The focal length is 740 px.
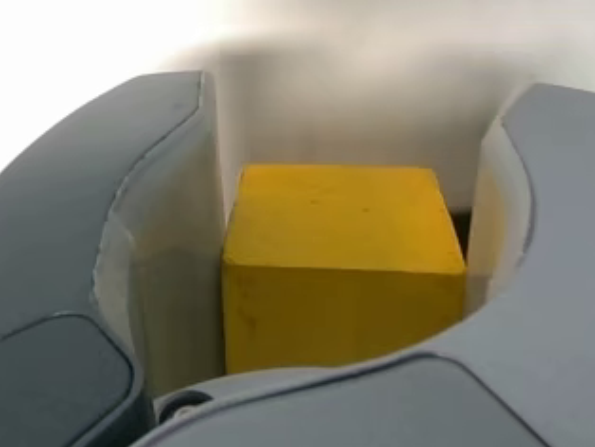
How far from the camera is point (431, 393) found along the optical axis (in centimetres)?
6.4

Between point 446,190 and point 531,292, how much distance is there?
12.6 centimetres

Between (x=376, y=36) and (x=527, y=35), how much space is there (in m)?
0.035

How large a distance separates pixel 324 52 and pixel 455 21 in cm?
3.1

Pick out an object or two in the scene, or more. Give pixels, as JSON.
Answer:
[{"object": "yellow cube", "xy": [343, 258]}]

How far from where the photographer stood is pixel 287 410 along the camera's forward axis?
6.3 centimetres

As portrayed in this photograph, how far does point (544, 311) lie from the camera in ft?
0.231

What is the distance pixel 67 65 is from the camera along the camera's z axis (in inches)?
6.88

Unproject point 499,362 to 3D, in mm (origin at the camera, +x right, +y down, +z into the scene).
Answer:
(17, 12, 66)

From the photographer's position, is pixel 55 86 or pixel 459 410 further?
pixel 55 86

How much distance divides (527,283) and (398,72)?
4.50 inches

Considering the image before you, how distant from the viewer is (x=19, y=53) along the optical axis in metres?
0.173

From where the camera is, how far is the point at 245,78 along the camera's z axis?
17.9 centimetres

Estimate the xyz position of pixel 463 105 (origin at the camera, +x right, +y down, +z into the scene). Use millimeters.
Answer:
(40, -29, 184)

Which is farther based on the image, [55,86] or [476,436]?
[55,86]

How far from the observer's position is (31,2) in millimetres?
167

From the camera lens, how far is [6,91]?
7.00 inches

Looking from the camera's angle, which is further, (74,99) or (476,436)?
(74,99)
